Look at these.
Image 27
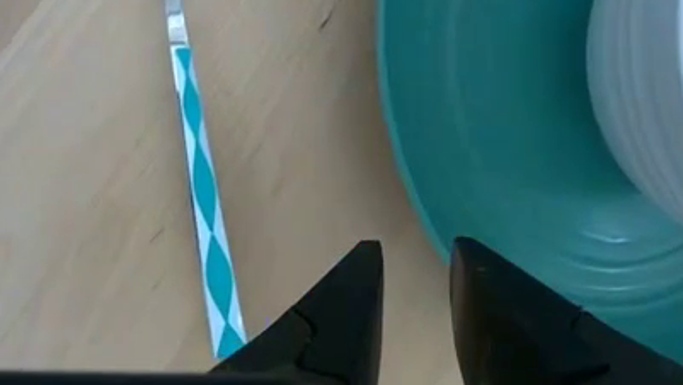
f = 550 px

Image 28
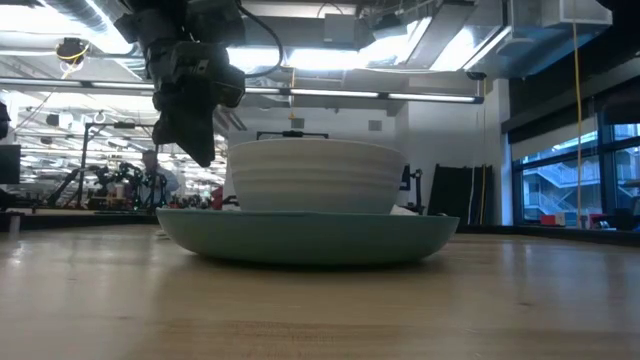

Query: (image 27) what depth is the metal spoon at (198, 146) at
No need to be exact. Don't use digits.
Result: seventeen centimetres
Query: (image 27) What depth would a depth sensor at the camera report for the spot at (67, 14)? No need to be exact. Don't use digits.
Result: seventeen centimetres
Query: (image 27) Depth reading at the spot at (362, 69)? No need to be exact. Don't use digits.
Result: twenty centimetres
